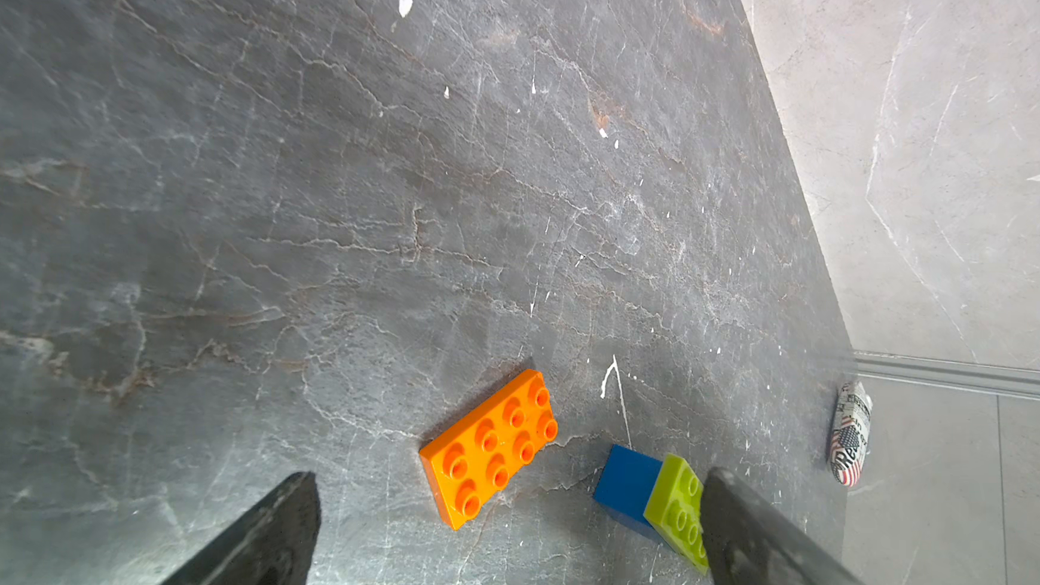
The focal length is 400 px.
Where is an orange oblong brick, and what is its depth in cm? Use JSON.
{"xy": [480, 452], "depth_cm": 16.4}
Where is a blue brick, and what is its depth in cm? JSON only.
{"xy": [627, 479], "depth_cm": 22.2}
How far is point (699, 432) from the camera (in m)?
0.317
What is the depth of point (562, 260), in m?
0.213
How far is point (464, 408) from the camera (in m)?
0.172
